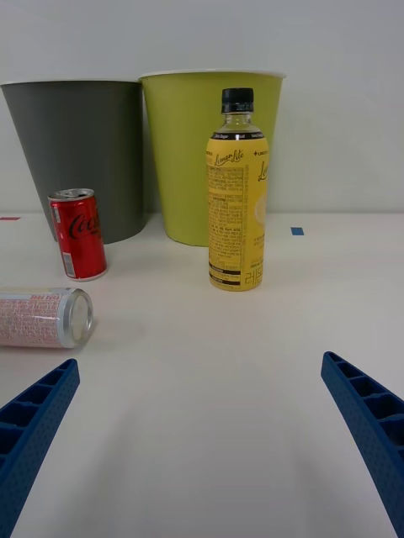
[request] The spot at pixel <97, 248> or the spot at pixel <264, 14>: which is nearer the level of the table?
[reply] It's the spot at pixel <97, 248>.
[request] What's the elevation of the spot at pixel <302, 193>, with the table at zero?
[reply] Its height is 3.7 centimetres.
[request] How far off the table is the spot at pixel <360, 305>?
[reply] It's 0.0 centimetres up.
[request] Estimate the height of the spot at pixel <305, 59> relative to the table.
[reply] Its height is 25.5 centimetres.
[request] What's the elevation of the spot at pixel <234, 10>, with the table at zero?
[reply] Its height is 32.2 centimetres.
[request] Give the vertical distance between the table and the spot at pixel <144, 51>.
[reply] Its height is 27.6 centimetres.
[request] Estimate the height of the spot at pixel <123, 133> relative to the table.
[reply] It's 16.0 centimetres up.
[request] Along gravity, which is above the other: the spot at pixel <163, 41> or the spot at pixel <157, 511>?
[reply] The spot at pixel <163, 41> is higher.
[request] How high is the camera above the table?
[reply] The camera is at 19.2 centimetres.
